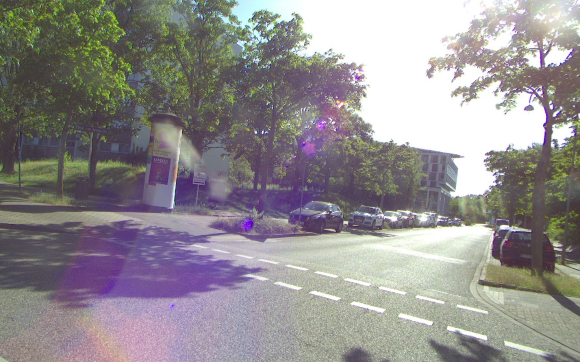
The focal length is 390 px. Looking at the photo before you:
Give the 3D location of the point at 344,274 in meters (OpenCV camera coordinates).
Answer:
(1.23, 2.04, 8.81)

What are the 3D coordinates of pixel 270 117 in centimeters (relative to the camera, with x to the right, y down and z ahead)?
(-82, -253, 1631)

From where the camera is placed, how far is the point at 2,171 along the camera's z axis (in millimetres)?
24918

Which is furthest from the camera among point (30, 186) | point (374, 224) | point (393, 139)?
point (393, 139)

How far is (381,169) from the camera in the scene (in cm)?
3160

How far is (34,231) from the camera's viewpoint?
28.9ft

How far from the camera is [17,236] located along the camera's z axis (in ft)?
26.1

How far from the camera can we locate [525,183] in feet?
97.6

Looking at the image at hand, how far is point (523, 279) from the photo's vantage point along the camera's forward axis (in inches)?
408

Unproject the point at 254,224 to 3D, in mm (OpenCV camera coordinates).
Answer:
(-1374, 1619, 15057)

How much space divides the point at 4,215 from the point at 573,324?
12925 millimetres

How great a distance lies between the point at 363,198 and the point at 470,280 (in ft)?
164

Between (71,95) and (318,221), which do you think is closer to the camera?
(71,95)

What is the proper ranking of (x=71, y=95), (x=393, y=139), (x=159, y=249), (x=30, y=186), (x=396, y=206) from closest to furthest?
(x=159, y=249), (x=71, y=95), (x=30, y=186), (x=393, y=139), (x=396, y=206)

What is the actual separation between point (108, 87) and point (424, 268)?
39.9 ft

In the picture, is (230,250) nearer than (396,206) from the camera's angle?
Yes

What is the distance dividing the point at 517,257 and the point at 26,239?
610 inches

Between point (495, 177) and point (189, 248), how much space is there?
2609cm

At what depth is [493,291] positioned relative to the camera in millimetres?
9460

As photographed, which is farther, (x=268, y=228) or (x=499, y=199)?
(x=499, y=199)

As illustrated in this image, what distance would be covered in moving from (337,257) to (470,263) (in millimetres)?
6780

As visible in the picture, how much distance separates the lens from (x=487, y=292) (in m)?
9.17

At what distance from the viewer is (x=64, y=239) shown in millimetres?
8476
